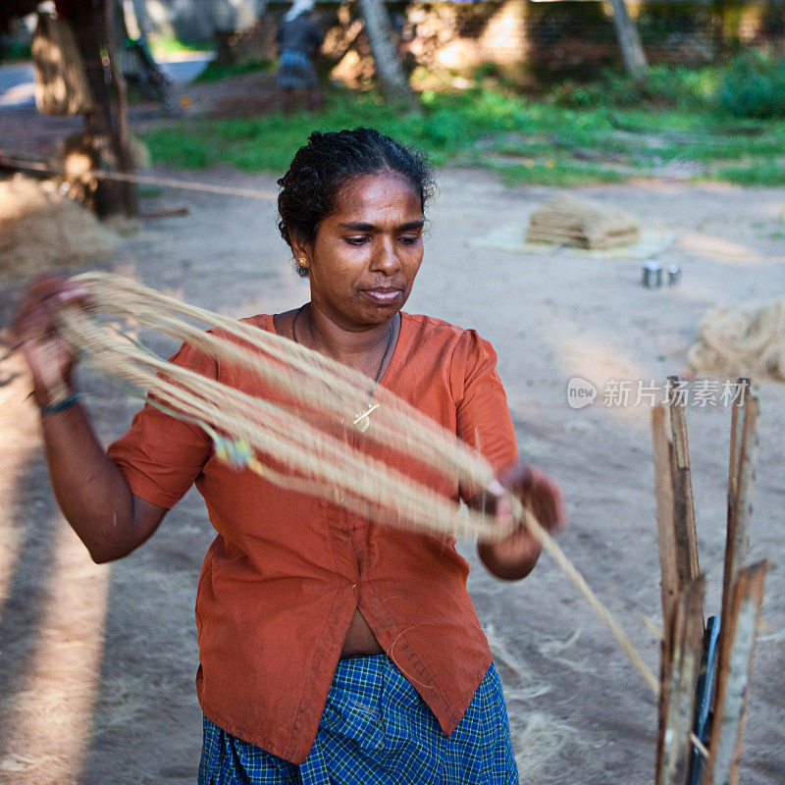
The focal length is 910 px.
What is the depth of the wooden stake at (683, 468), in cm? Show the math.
Edge pixels: (672, 376), (690, 581)
Real size: about 24.7 cm
Size in the image = sqrt((690 - 672)^2 + (581 - 376)^2) = 206 px
Distance from the camera = focal length * real size / size in the image = 910 * 24.7 / 206 = 109.1 cm
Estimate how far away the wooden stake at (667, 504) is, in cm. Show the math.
Edge pixels: (658, 404), (670, 620)
Real size: about 23.7 cm
Size in the image = sqrt((670 - 658)^2 + (620 - 404)^2) = 216 px
Distance from the camera = focal length * real size / size in the image = 910 * 23.7 / 216 = 99.8 cm
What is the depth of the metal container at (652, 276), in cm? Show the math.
Edge pixels: (652, 261), (652, 289)
Real size: about 18.0 cm
Size in the image = 289 - 261 = 28 px
Distance from the camera = focal length * real size / size in the image = 910 * 18.0 / 28 = 585.0 cm
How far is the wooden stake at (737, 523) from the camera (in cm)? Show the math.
Edge pixels: (743, 383), (729, 613)
Real size: about 25.3 cm
Size in the image = sqrt((743 - 729)^2 + (613 - 383)^2) = 230 px
Distance from the camera = focal length * real size / size in the image = 910 * 25.3 / 230 = 100.1 cm
